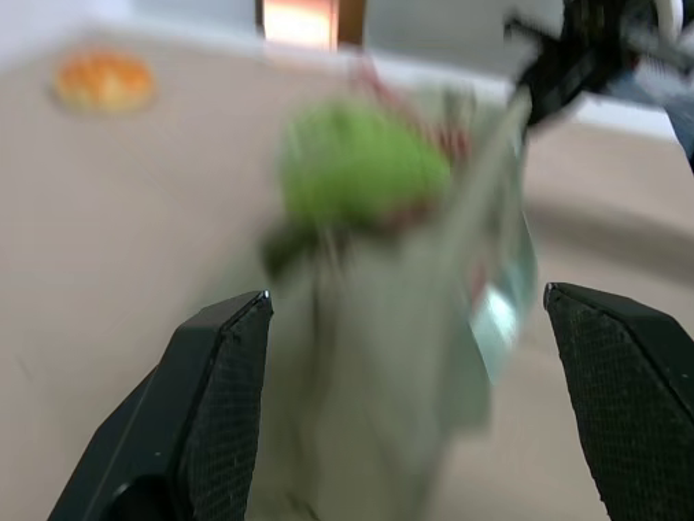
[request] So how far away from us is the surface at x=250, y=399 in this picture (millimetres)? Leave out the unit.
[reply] 85
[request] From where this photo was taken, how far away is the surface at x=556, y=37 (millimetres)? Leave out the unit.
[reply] 295
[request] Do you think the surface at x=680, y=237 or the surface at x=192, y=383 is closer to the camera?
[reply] surface at x=192, y=383
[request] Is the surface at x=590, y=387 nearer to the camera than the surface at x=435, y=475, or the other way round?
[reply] surface at x=590, y=387
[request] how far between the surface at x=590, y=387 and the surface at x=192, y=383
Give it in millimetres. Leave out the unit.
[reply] 60
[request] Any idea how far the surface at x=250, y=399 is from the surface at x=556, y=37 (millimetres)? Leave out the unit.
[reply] 287
